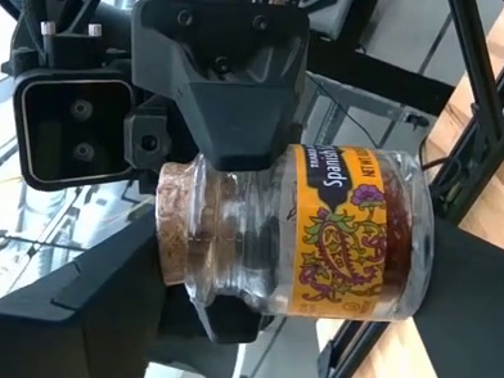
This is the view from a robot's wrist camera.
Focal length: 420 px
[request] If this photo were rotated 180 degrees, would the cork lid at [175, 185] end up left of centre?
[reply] No.
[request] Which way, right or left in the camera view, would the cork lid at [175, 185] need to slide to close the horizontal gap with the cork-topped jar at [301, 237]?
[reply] Right.
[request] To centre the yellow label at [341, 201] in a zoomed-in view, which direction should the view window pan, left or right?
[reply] Right.
